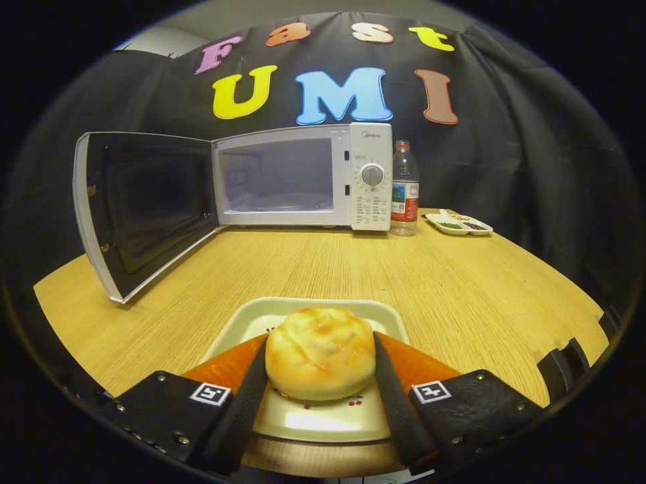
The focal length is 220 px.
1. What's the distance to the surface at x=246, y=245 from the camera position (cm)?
39.1
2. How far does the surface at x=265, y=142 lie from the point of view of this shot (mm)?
400
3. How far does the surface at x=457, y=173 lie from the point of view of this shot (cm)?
67.8
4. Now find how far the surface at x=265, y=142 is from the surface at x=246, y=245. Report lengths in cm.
24.3
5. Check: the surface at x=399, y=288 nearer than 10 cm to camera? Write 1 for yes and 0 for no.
0
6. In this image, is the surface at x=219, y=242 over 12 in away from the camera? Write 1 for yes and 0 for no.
1
